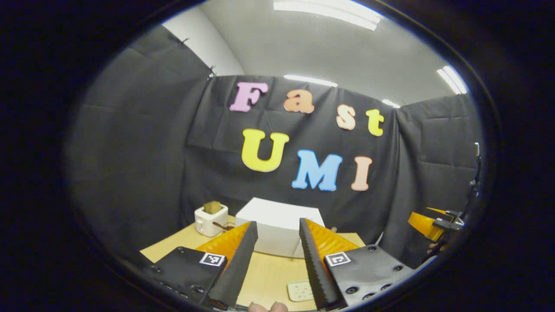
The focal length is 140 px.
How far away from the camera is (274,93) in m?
1.088

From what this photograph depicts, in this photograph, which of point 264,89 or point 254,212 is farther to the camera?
point 264,89

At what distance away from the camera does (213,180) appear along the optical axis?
100.4cm

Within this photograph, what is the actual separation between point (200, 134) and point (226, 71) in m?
2.121

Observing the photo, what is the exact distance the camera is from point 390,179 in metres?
0.908

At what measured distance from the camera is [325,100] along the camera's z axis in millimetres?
1045

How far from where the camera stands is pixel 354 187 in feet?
3.233

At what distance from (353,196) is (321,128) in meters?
0.699

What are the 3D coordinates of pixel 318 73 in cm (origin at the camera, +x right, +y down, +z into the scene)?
(91.4, -213.2, 242.0)

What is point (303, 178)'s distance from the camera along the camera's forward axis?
1020mm

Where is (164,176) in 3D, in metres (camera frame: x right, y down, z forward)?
(-0.820, 0.143, 0.749)

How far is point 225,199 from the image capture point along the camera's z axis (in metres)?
0.990

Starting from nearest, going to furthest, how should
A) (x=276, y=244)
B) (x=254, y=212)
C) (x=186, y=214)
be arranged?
(x=276, y=244)
(x=254, y=212)
(x=186, y=214)

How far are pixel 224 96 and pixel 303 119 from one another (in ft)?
2.504

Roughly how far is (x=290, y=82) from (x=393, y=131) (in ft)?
3.689

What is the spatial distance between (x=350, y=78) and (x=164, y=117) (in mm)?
3228

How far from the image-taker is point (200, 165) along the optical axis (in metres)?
1.006

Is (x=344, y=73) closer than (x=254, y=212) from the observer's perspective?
No

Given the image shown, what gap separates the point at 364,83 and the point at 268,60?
2182mm

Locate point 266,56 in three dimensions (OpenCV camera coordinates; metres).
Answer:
(-0.218, -2.461, 2.177)

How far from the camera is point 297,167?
102.1cm

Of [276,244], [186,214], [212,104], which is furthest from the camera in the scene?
[212,104]
